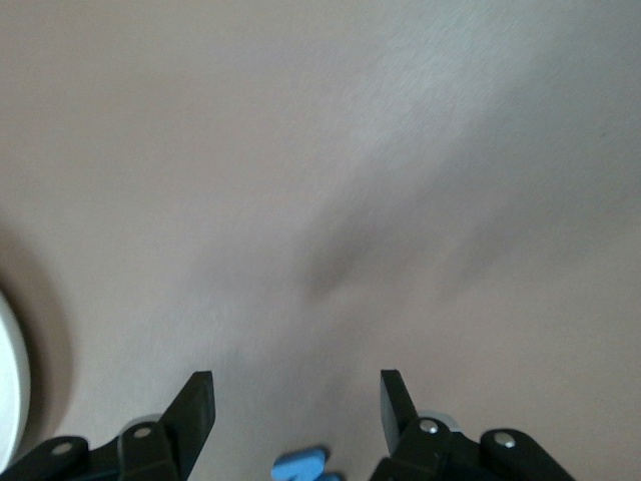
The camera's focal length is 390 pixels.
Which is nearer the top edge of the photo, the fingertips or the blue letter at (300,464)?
the fingertips
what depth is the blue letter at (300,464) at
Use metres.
0.224
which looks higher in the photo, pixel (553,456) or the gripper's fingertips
the gripper's fingertips
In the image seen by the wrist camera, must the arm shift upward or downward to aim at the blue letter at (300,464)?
down
